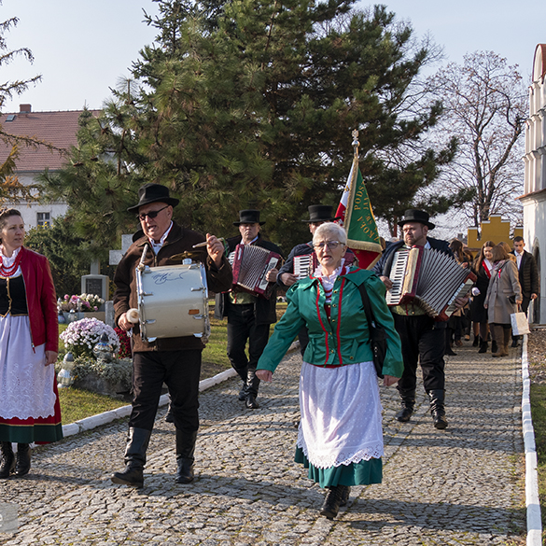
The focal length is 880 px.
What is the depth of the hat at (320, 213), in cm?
740.0
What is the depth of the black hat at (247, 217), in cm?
838.0
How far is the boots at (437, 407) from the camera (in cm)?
727.0
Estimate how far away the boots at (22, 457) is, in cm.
555.0
